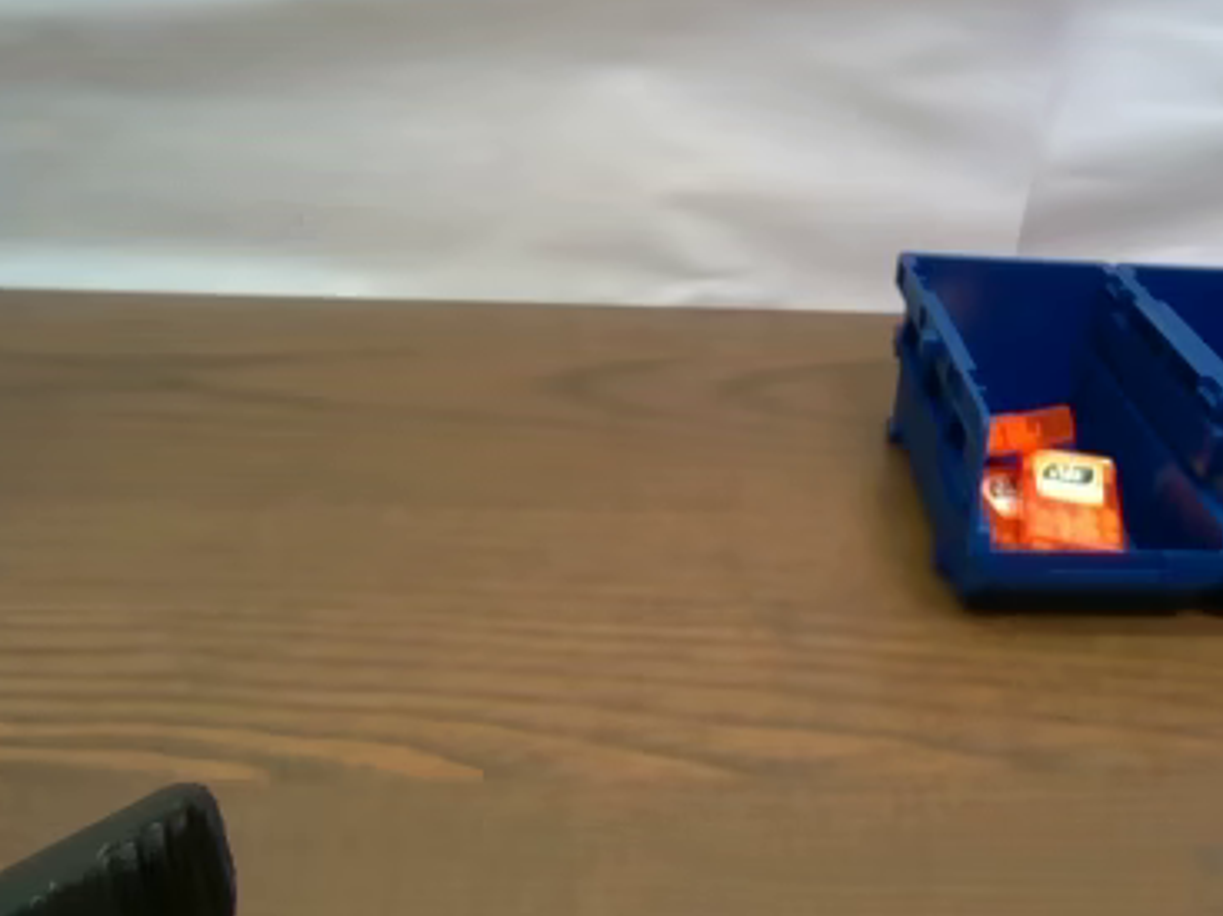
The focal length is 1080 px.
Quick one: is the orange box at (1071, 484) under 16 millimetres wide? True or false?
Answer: false
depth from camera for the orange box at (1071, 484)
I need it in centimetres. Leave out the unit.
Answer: 41.2
